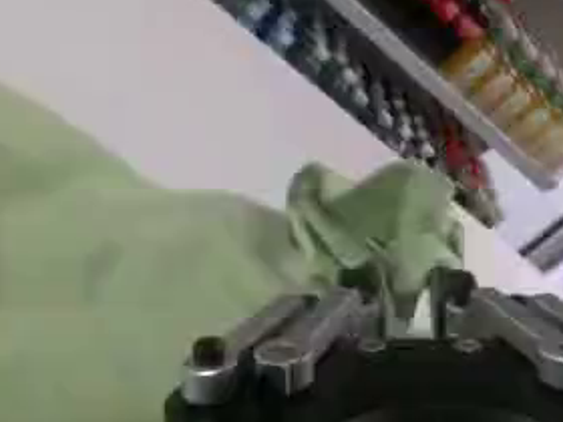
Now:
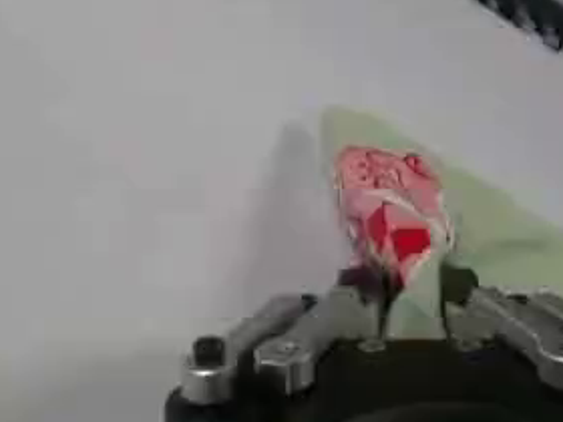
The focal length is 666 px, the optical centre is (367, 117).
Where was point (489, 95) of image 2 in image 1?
[151, 70]
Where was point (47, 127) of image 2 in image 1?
out of view
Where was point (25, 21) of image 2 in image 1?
out of view
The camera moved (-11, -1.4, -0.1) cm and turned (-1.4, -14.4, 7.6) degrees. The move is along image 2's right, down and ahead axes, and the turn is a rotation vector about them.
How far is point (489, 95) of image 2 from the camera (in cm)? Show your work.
Match in image 1: (151, 70)
Lens distortion: small
Corrected for the turn = (151, 70) rotated by (1.4, 14.4, -7.6) degrees = (320, 73)
Disparity in x = 320 - 489 = -169 px
Pixels from centre = 320 - 367 = -47 px
Depth = (focal length * move right - pixels from centre * move ahead) / disparity = (666 * (-11) - (-47) * (-0.1)) / (-169) = (-7326 - 4.7) / (-169) = -7330.7 / (-169) = 43.4 cm
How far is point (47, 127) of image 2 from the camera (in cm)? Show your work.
Match in image 1: out of view, so can't triangulate
Depth by eye ≈ 20.2 cm
